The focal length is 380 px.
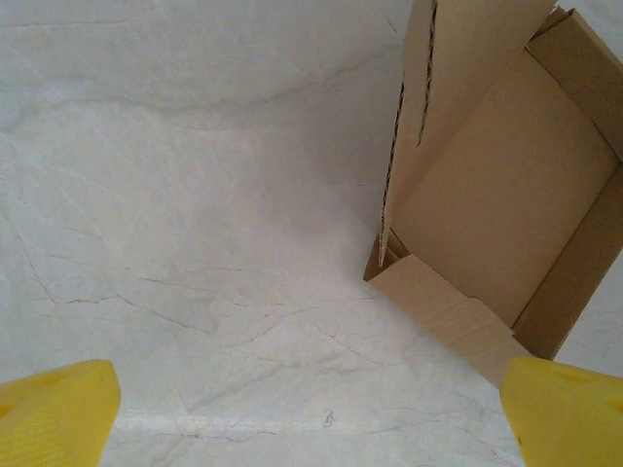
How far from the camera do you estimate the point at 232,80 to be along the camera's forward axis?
24.4cm

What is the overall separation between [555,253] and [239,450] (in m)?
0.287

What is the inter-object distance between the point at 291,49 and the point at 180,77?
0.246 feet

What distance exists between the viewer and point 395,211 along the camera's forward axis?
27.4 centimetres

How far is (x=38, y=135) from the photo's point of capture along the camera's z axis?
217 millimetres

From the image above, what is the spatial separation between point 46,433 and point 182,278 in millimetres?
173

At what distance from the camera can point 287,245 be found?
256 mm

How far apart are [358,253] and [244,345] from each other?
0.099 meters

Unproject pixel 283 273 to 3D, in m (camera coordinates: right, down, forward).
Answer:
(-0.015, 0.026, 0.256)

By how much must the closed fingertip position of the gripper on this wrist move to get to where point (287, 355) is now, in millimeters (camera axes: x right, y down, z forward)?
(-13, 47, 165)

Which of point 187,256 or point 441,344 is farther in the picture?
point 441,344

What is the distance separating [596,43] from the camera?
0.263 m

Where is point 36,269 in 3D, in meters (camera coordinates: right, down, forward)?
(-0.156, 0.020, 0.219)

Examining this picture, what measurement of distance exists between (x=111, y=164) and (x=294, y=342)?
162 millimetres

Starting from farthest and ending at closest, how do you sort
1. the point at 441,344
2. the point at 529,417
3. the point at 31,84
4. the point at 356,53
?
the point at 441,344, the point at 356,53, the point at 31,84, the point at 529,417

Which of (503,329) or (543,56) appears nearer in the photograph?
(503,329)

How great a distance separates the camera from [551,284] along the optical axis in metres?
0.301

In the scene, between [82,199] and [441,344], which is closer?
[82,199]

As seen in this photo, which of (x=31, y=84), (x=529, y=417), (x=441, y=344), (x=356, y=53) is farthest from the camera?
(x=441, y=344)

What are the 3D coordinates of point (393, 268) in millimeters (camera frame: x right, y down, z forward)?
(53, 20, 229)

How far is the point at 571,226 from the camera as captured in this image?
31.6cm

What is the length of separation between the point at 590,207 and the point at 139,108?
0.357 m

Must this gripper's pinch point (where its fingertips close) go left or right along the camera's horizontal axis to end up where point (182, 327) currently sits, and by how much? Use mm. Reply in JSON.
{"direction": "left", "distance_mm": 79}

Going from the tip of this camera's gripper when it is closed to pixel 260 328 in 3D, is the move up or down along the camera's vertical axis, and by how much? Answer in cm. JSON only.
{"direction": "down", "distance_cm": 2.7}

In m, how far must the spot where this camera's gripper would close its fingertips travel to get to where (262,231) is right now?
0.166

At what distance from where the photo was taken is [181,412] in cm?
24.2

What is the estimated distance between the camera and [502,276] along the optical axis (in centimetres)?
30.0
